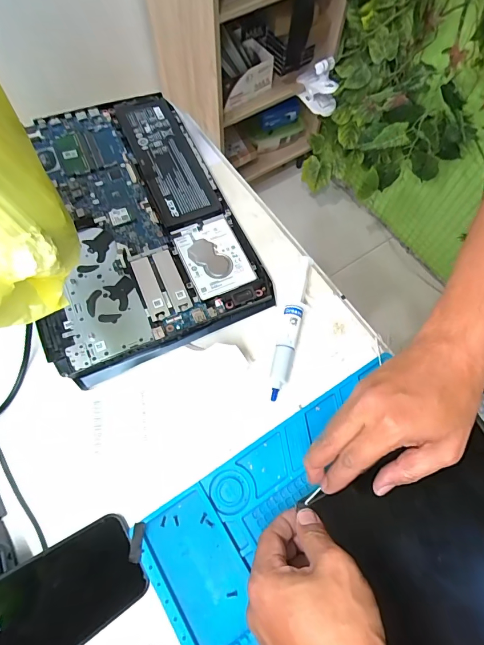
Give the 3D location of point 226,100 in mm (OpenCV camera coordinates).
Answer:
(-44, -626, 1051)

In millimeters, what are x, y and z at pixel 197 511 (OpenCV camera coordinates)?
(-42, 181, 356)

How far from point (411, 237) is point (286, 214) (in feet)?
1.46

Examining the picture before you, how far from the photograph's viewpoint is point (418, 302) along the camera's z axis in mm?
1278

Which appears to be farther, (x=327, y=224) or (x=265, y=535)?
(x=327, y=224)

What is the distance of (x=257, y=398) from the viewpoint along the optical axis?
39.4cm

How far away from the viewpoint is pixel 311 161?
4.164 ft

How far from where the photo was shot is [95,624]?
29.2 centimetres

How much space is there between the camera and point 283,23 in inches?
39.74

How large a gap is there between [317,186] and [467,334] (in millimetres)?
1113

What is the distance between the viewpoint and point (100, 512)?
350 mm

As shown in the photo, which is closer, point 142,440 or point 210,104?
point 142,440

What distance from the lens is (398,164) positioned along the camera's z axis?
106.1 cm

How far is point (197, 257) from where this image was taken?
434 mm

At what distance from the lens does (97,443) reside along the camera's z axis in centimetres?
38.0

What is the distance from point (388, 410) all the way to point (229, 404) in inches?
6.57

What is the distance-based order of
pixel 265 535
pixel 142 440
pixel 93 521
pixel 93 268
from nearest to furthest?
pixel 265 535 → pixel 93 521 → pixel 142 440 → pixel 93 268

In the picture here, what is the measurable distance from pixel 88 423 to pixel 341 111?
1114 mm

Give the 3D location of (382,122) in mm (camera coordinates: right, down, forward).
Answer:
(382, -543, 1013)

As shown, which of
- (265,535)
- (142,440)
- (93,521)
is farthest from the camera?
(142,440)

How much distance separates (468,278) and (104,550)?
39.1 centimetres

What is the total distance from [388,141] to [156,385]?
790mm

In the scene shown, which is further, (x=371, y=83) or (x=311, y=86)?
(x=311, y=86)
